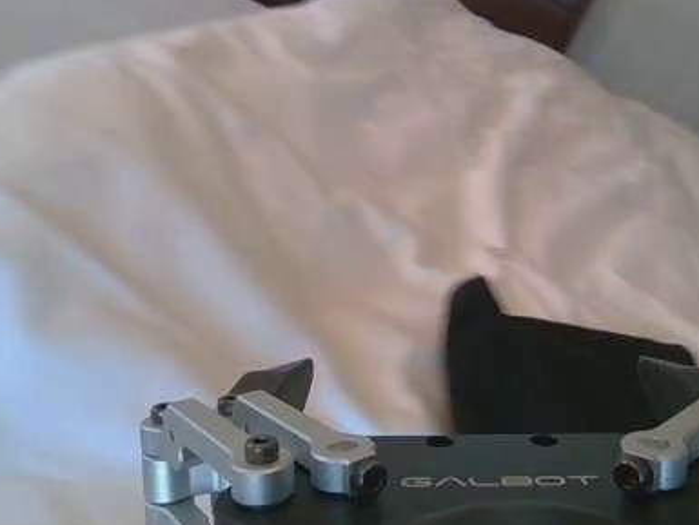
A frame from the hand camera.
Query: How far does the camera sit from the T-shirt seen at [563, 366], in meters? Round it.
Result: Approx. 0.35 meters
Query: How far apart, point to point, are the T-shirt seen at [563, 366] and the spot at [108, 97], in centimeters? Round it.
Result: Approx. 25 centimeters
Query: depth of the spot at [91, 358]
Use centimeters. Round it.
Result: Approx. 24 centimeters
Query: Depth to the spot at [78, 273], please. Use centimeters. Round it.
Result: Approx. 26 centimeters
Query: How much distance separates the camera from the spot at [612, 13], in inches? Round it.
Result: Approx. 123 inches
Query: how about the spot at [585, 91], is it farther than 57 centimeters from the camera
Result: Yes
